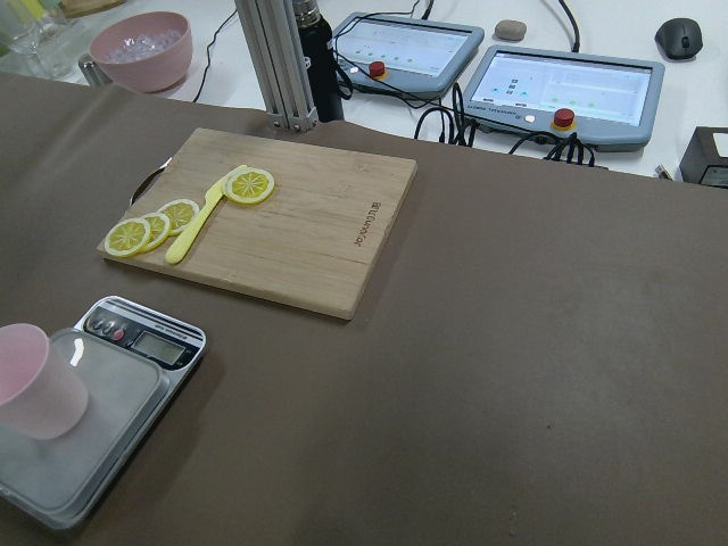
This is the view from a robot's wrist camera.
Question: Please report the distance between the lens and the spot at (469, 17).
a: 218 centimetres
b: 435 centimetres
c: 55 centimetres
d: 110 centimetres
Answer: d

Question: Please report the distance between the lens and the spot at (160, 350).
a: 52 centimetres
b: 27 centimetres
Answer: a

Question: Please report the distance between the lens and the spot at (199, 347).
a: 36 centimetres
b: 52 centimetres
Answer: b

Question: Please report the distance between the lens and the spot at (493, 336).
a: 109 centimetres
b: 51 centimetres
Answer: b

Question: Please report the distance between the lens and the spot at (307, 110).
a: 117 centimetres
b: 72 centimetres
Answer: b

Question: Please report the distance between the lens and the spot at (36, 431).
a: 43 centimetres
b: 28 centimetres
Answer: a

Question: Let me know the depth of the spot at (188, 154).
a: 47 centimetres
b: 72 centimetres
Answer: b

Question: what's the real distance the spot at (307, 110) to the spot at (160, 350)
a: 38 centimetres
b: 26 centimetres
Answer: a

